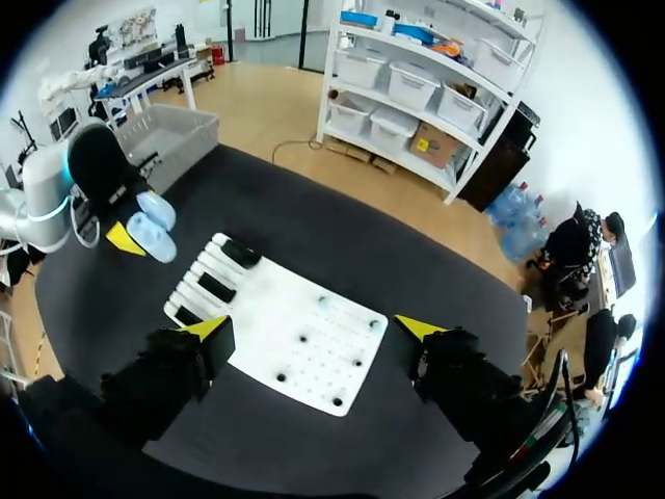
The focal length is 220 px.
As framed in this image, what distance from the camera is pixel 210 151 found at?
17.29 inches

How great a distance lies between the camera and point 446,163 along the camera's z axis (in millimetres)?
1393

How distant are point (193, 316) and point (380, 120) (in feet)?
4.903

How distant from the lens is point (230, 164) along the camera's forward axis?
42.2 cm

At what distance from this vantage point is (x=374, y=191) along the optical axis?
1471mm

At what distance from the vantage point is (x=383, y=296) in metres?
0.320

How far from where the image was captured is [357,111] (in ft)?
4.306

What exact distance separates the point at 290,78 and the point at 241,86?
0.699m

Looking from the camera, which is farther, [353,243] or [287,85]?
[287,85]

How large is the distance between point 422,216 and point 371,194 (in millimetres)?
393

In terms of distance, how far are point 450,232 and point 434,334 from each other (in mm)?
1575

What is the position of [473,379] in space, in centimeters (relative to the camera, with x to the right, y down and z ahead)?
(4.7, 4.2, 4.5)

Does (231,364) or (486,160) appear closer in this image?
(231,364)

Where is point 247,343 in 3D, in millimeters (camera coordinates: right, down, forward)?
(-94, 133, 258)

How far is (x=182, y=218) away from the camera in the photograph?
34.5cm

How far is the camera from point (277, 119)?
1.836 m

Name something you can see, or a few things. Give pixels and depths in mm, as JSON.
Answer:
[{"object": "board", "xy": [312, 370], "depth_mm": 251}]

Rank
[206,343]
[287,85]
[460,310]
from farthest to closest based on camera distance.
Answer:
[287,85]
[460,310]
[206,343]
